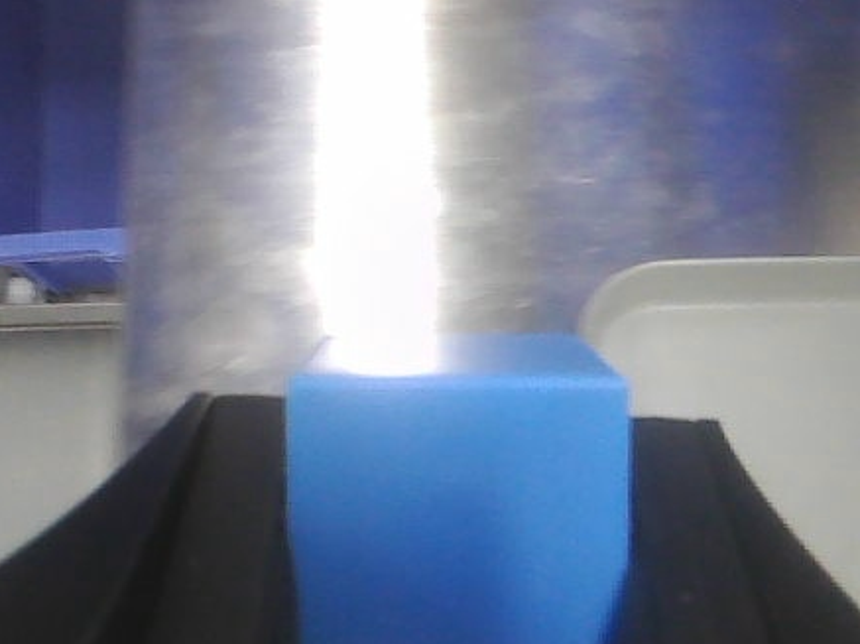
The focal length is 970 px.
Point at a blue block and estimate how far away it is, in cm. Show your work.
Position in the image: (459, 491)
Edge pixels: (292, 527), (627, 525)
Size in the image = √((627 − 292)² + (527 − 525)²) = 335 px
True size ≈ 3.2 cm
Distance = focal length × true size ÷ size in the image = 970 × 3.2 ÷ 335 = 9.3 cm
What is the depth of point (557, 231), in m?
0.340
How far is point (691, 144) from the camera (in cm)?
36.0
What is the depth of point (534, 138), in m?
0.356
